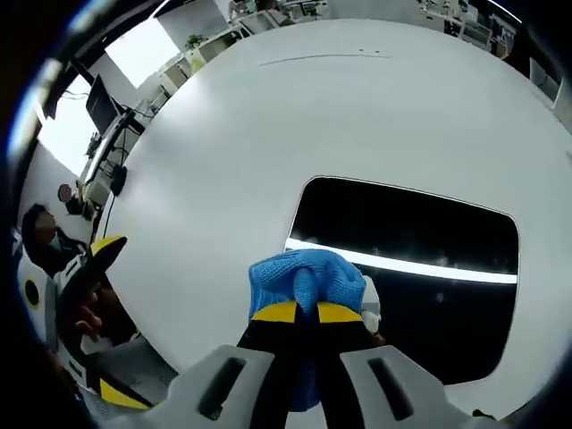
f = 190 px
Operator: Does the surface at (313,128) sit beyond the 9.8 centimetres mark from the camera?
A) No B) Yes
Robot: B) Yes
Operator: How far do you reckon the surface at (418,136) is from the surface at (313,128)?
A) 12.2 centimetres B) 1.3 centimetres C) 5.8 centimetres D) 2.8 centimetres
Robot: A) 12.2 centimetres
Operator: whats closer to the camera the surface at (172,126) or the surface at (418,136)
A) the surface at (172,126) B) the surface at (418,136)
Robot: B) the surface at (418,136)
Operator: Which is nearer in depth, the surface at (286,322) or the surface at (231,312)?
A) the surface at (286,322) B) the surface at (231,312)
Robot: A) the surface at (286,322)
